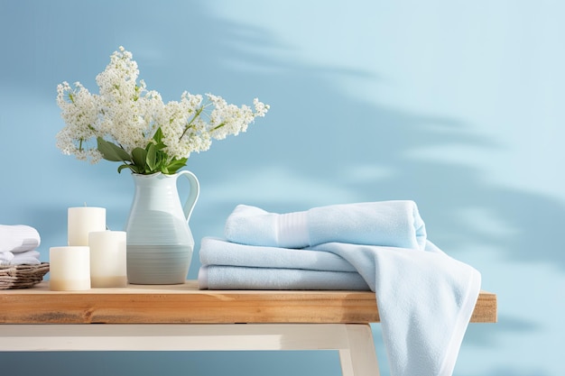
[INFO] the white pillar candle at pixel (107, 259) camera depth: 6 ft.
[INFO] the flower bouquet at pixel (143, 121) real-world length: 1 ft.
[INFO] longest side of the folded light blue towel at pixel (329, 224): 1 ft.
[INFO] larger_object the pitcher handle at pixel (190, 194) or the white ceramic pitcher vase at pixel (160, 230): The white ceramic pitcher vase.
